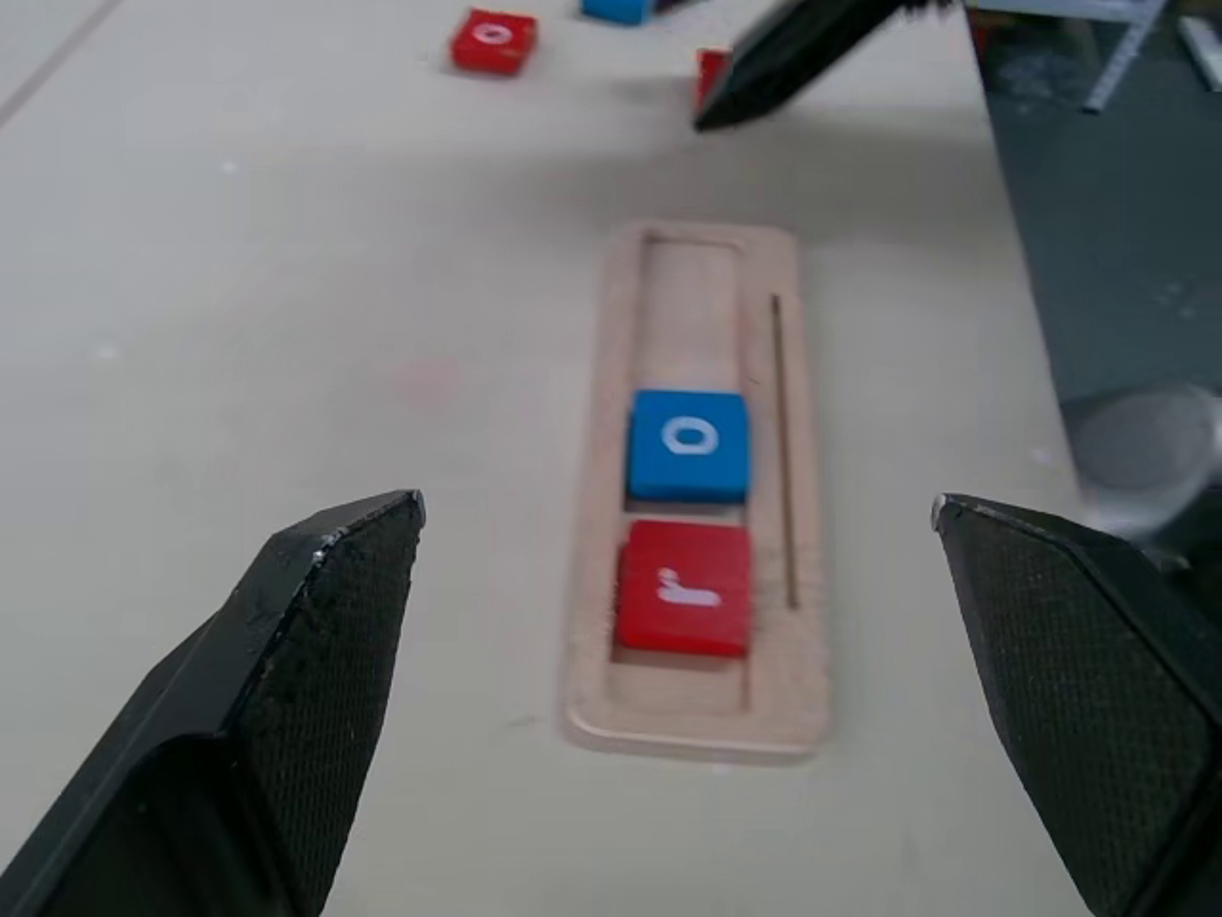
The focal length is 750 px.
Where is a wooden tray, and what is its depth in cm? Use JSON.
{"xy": [701, 310], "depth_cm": 22.5}
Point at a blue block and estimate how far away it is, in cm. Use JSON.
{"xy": [690, 447], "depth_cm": 19.4}
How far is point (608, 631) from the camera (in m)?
0.169
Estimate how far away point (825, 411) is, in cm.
20.9
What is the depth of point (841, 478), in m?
0.197
